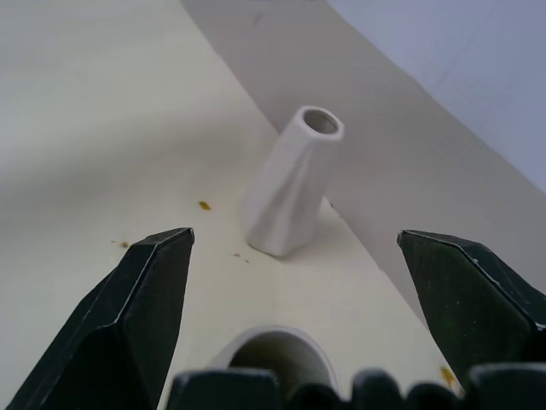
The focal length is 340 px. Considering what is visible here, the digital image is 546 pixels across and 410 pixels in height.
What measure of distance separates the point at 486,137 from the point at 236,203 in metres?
0.484

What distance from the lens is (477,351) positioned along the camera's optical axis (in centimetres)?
7.0

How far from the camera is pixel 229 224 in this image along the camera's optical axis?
361 mm

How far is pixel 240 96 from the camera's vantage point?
509 mm

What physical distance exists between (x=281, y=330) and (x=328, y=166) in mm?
154

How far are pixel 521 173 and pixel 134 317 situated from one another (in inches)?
26.64

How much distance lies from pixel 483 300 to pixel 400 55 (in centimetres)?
72.8

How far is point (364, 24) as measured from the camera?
0.732 metres

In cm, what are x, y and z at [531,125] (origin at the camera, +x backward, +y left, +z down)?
(-53.3, -41.5, -12.4)

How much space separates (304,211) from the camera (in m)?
0.309

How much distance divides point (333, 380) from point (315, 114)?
0.195m

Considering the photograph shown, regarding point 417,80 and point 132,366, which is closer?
point 132,366

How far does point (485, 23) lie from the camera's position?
1.799 ft

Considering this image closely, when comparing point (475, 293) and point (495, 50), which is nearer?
point (475, 293)

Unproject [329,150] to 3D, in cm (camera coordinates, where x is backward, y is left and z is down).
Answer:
(-26.4, -4.6, -4.1)

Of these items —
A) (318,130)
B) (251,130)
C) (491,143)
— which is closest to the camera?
(318,130)

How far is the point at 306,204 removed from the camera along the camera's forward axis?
302 mm

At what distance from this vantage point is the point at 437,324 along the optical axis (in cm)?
8.4

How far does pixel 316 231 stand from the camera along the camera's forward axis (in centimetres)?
39.0

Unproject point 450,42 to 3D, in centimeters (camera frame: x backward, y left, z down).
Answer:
(-59.9, -32.3, -28.8)

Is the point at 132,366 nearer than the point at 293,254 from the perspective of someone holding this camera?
Yes

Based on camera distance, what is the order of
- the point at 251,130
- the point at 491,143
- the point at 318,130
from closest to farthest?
the point at 318,130 → the point at 251,130 → the point at 491,143

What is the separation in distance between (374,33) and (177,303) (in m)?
0.782
